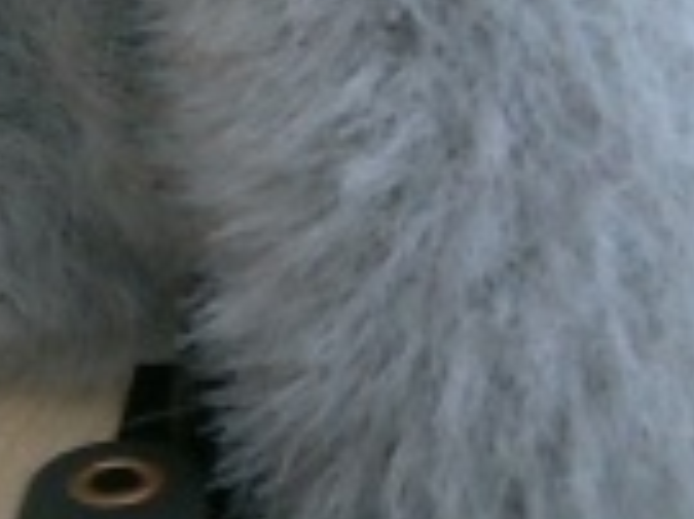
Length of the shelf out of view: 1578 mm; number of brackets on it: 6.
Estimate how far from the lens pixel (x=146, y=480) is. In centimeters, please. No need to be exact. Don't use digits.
Eight centimetres.
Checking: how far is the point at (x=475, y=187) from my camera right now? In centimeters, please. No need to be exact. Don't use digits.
Seven centimetres.
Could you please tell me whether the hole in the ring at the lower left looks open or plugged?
The hole looks open, with a dark centre.
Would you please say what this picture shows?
It shows a blurry close-up of fluffy grey fur-like material, with a black part holding a copper-coloured ring in the lower left corner.
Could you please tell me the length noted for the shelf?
1578 mm
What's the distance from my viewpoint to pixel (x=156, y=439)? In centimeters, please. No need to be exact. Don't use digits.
Eight centimetres.
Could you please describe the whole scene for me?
Most of the view is filled by soft, fluffy grey material, with a darker shadowed fold towards the left. At the lower left there is a black piece with a rounded end and a copper-coloured ring around a hole. A patch of plain beige surface shows beside it.
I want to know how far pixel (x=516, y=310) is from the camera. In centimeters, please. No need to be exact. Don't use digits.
Seven centimetres.
